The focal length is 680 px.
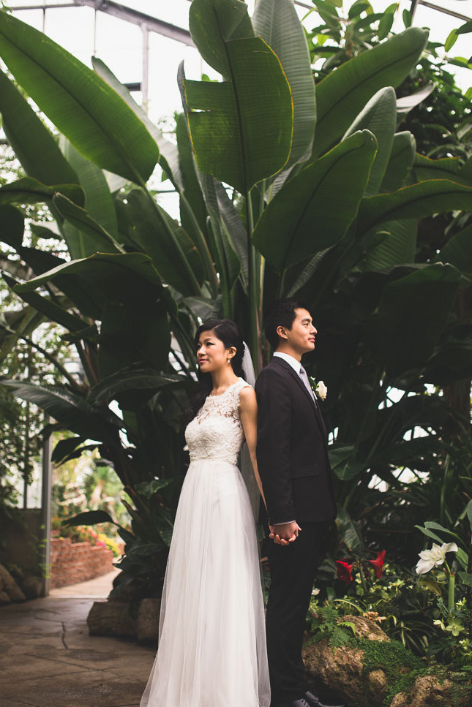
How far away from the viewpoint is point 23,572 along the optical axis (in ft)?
18.3

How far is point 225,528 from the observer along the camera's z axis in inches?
86.6

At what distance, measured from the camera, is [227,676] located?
2028 mm

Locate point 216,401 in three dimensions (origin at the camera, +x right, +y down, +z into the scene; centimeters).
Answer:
(-7, 17, 235)

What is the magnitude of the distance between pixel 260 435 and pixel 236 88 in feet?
4.28

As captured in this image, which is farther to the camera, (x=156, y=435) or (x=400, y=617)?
(x=156, y=435)

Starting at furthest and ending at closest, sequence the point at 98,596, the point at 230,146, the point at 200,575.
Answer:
1. the point at 98,596
2. the point at 230,146
3. the point at 200,575

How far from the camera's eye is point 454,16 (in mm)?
4642

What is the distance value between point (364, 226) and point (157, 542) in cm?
187

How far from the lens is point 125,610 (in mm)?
3807

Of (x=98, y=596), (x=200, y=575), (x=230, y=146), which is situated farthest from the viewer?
(x=98, y=596)

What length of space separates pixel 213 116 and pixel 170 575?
1.70m

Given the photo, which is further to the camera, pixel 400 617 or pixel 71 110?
pixel 71 110

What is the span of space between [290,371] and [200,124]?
1.04 m

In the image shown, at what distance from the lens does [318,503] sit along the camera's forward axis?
220 centimetres

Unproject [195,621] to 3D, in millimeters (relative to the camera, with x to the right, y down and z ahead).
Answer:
(-127, 847, 2119)

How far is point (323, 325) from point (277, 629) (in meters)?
1.48

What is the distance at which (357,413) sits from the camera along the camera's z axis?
3339 mm

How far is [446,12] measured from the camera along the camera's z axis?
467 cm

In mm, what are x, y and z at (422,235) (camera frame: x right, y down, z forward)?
(1211, -764, 4390)

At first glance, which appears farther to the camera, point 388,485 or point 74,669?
point 388,485

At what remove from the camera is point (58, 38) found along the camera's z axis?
725 centimetres

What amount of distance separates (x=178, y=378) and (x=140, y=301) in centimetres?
39
